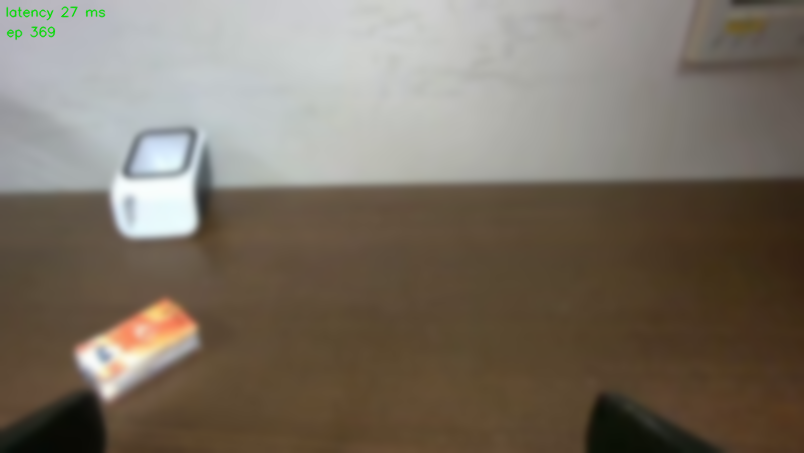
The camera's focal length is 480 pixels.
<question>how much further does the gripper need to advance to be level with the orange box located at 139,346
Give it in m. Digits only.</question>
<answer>0.202</answer>
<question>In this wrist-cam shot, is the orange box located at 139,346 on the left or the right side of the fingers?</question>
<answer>left</answer>
